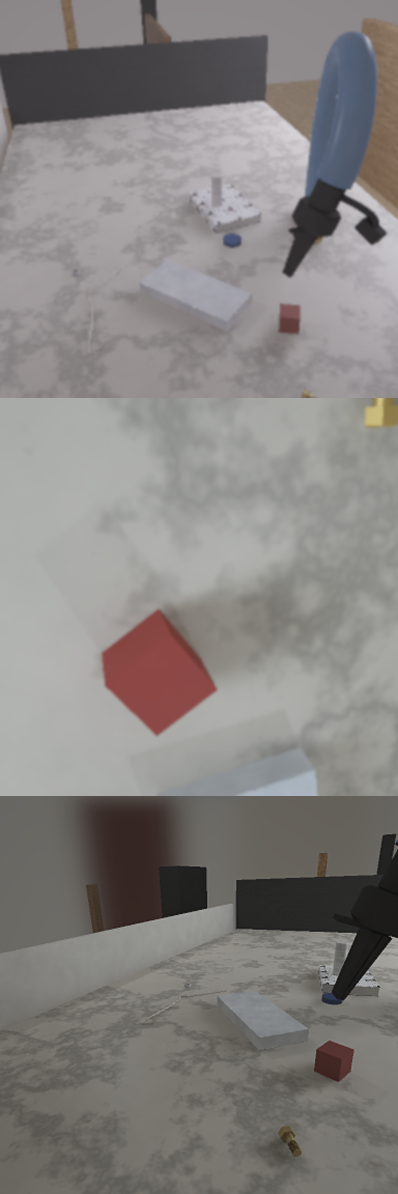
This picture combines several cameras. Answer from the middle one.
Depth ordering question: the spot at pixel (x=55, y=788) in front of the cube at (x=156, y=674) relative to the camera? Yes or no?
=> no
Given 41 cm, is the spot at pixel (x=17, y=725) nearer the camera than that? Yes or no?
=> yes
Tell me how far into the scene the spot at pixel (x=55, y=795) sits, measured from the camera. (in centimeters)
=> 28 cm
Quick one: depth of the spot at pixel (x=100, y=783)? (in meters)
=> 0.28 m
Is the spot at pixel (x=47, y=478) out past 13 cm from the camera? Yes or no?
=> yes
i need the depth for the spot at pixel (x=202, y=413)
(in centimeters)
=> 23 cm
